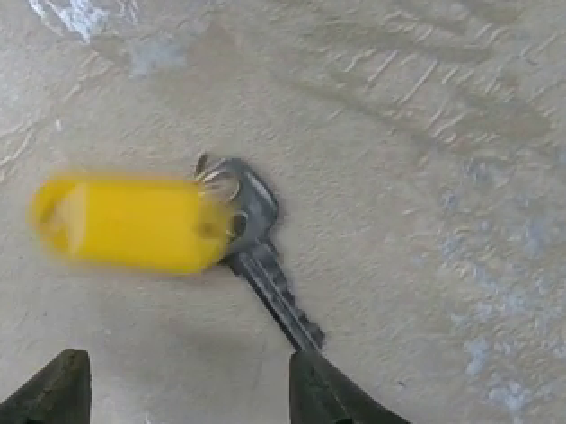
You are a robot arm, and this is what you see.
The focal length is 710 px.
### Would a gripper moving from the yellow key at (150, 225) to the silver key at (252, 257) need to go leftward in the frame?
No

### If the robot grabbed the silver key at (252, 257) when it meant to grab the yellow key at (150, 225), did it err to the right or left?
Right

